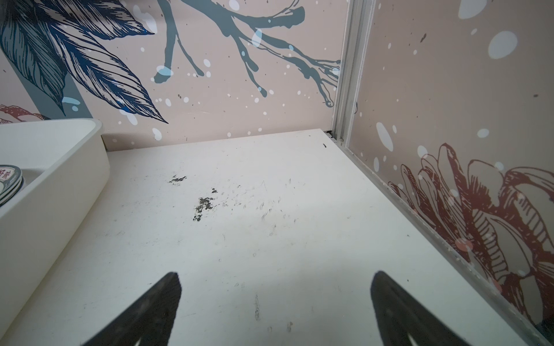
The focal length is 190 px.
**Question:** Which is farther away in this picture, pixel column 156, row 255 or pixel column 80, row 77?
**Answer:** pixel column 80, row 77

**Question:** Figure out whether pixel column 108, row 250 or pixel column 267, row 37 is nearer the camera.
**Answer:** pixel column 108, row 250

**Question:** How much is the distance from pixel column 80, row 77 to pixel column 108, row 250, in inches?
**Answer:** 13.7

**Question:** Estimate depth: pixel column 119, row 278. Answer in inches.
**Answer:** 8.2

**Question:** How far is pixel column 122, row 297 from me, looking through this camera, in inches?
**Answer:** 7.6

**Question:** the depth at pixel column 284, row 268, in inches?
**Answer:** 8.6

